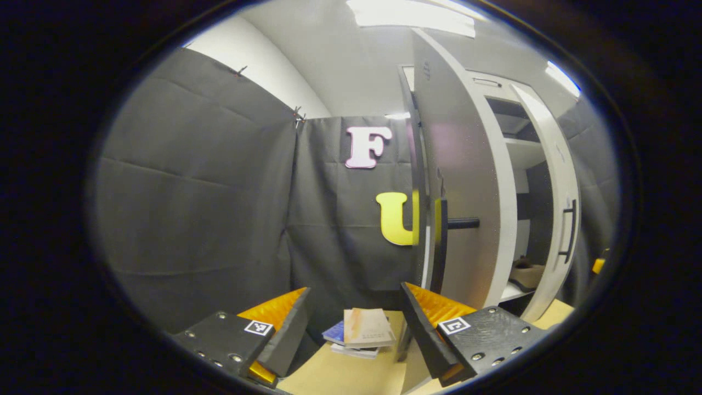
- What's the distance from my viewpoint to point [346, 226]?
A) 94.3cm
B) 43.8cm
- A) 94.3cm
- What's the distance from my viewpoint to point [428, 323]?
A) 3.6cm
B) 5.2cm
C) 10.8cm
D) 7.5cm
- D) 7.5cm
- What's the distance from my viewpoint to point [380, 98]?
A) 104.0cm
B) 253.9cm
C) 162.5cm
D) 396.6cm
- B) 253.9cm
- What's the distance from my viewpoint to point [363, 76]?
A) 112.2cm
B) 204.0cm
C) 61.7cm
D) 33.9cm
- B) 204.0cm
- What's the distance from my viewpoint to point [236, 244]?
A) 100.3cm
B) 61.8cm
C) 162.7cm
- B) 61.8cm
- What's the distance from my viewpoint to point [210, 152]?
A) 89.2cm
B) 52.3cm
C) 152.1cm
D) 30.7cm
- B) 52.3cm
